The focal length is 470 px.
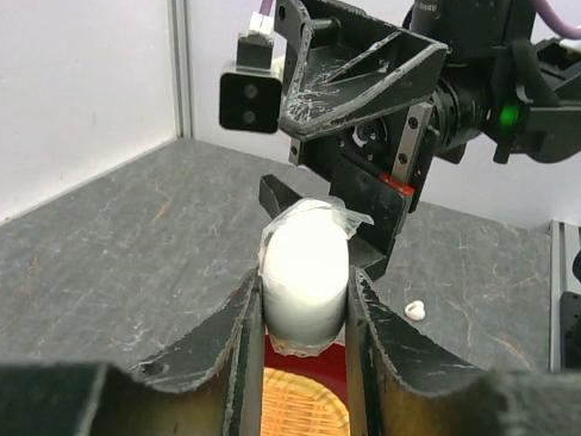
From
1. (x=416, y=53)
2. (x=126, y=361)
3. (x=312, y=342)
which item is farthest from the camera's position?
(x=126, y=361)

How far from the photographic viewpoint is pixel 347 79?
0.190 m

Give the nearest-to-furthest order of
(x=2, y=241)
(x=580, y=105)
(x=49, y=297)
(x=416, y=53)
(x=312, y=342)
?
(x=312, y=342) < (x=416, y=53) < (x=580, y=105) < (x=49, y=297) < (x=2, y=241)

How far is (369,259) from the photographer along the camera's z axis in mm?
248

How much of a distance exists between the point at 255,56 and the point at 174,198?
474 mm

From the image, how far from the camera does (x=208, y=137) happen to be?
0.985 meters

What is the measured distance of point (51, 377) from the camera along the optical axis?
0.111ft

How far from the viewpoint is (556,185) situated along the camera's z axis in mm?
723

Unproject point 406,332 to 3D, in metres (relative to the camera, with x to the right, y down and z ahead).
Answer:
(0.024, 0.024, 0.095)

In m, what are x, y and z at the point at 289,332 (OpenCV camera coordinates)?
(0.000, 0.031, 0.126)

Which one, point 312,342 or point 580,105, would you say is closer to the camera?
point 312,342

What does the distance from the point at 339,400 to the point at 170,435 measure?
38.2 centimetres

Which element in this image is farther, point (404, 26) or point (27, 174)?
point (27, 174)

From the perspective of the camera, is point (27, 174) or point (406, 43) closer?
point (406, 43)

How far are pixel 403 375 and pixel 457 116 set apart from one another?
242mm

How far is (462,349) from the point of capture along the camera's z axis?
0.498 metres

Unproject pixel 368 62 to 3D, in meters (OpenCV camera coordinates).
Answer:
(0.033, -0.065, 0.194)

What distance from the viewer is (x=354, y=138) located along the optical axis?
0.886 ft

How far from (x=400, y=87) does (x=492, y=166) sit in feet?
2.110

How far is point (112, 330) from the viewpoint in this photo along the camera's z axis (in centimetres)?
49.8

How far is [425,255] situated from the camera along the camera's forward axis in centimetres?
64.8

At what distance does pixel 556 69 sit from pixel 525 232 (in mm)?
481

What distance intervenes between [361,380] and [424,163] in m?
0.162
